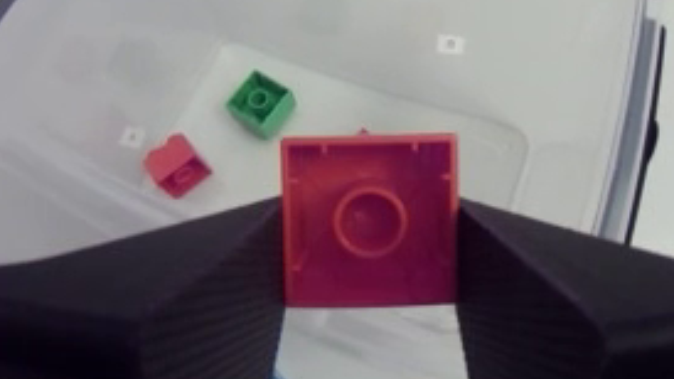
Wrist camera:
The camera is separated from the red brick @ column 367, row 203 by 10.2 centimeters.
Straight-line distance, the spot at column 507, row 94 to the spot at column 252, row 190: 16.7 centimeters.
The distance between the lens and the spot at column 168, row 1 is 33.1 centimeters.
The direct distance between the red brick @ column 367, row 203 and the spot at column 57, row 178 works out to 12.2 centimeters.
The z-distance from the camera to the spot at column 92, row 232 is 36.1 centimeters.
